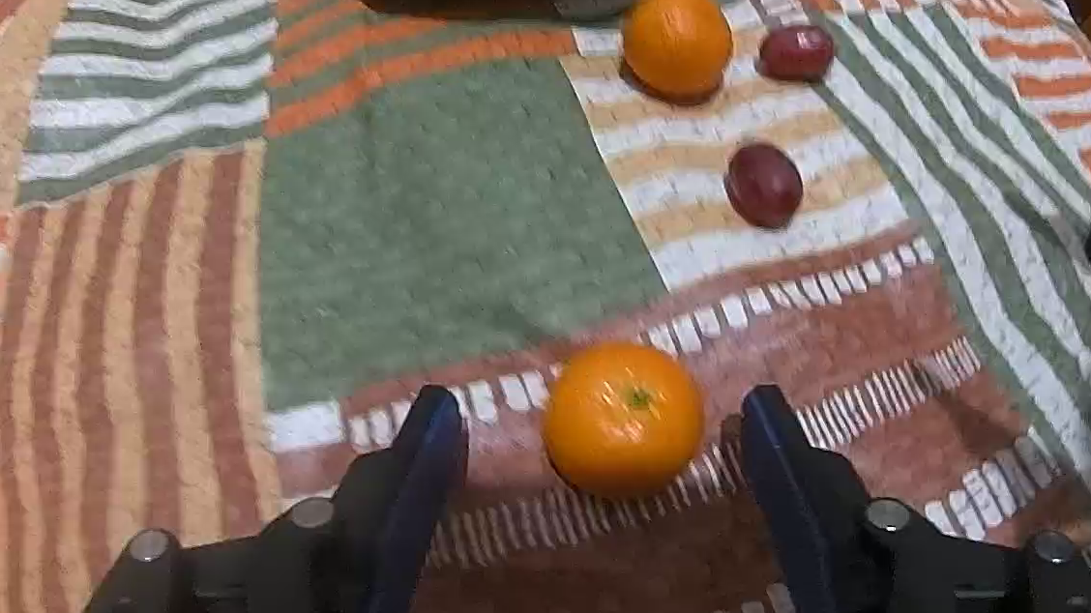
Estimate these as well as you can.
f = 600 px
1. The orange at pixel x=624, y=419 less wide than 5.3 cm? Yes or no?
yes
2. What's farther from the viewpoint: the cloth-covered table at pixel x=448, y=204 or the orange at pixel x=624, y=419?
the cloth-covered table
